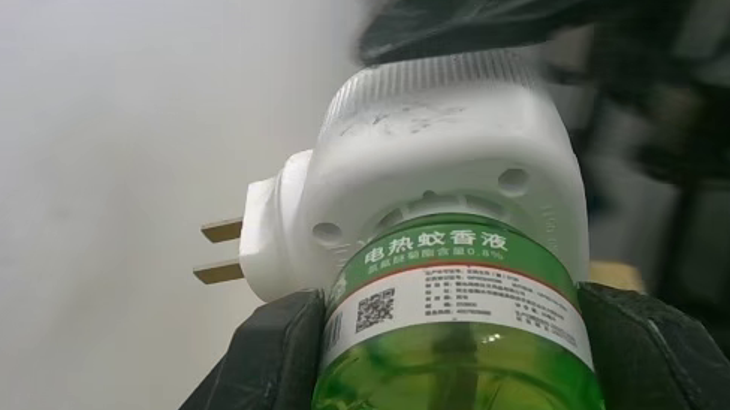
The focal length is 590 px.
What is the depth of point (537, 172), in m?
0.10
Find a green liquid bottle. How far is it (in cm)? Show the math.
Pixel: (456, 397)
Edge pixels: (315, 393), (584, 329)
Size in the image = √((584 - 315)² + (393 - 329)²) = 277 px
True size ≈ 3.8 cm
Depth = focal length · true size / size in the image = 590 · 3.8 / 277 = 8.1 cm
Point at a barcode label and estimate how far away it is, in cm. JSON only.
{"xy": [377, 308], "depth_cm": 7.9}
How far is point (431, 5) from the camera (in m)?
0.10
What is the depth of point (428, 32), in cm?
9.9
